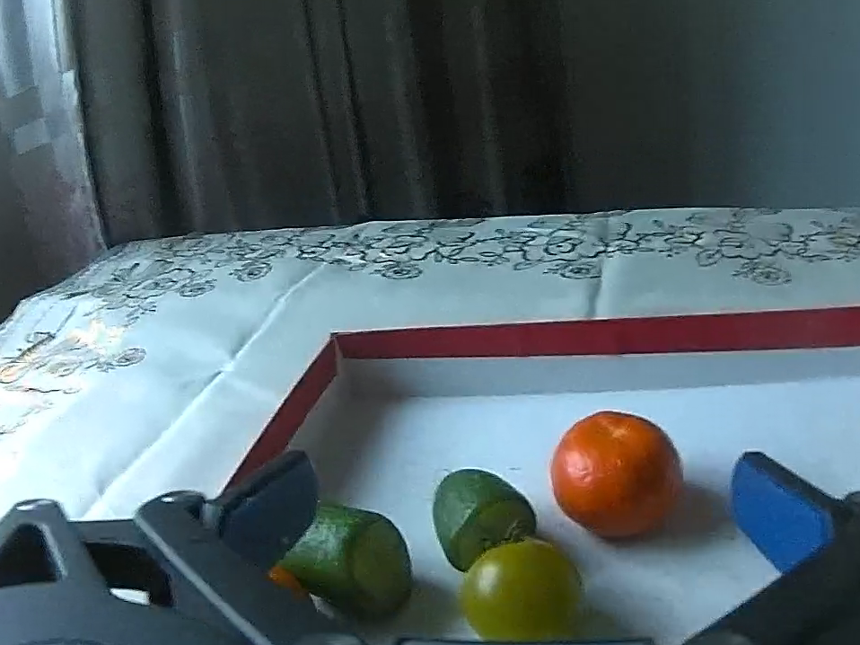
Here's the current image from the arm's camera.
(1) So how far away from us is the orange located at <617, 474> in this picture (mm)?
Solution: roughly 209 mm
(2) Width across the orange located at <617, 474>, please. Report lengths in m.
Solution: roughly 0.046 m
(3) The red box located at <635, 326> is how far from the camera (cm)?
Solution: roughly 29.5 cm
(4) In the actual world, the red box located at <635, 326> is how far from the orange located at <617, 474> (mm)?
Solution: roughly 99 mm
